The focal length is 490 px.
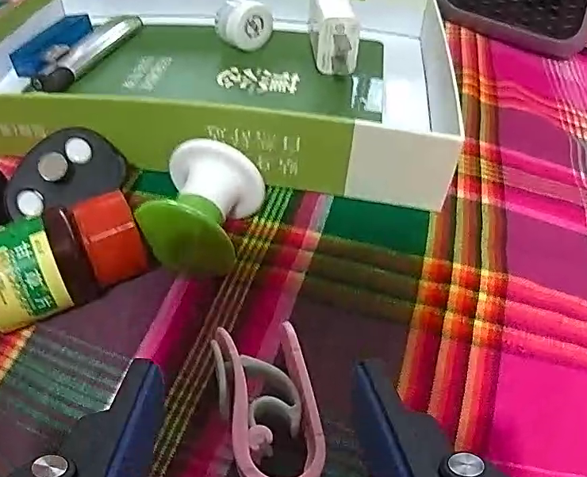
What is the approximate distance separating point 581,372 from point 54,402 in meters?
0.165

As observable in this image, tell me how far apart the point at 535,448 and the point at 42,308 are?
0.495ft

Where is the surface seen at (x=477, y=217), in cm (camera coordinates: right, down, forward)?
(7.1, -0.8, 17.7)

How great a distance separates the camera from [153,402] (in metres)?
0.100

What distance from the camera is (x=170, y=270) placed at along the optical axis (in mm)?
157

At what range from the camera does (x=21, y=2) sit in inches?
9.33

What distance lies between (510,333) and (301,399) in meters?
0.074

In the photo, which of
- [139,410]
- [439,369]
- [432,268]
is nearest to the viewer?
[139,410]

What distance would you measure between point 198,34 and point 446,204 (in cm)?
17.3

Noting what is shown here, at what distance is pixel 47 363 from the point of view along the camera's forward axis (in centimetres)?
13.2

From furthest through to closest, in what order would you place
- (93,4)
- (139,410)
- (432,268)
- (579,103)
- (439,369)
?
(93,4) > (579,103) > (432,268) > (439,369) > (139,410)

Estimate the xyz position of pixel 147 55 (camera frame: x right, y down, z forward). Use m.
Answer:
(-0.079, -0.101, 0.246)

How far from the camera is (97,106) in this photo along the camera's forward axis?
6.42 inches

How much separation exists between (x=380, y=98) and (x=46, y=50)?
18.0cm

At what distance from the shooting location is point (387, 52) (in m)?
0.254

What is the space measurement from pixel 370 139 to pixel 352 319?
0.193 feet

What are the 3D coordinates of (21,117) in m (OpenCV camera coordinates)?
(-0.110, -0.050, 0.172)

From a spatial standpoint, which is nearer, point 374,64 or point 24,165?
point 24,165

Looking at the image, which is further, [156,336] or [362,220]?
[362,220]

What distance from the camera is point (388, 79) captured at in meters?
0.235

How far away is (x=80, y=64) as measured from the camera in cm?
22.9

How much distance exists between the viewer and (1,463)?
11.0cm

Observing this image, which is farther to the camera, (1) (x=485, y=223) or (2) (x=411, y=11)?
(2) (x=411, y=11)
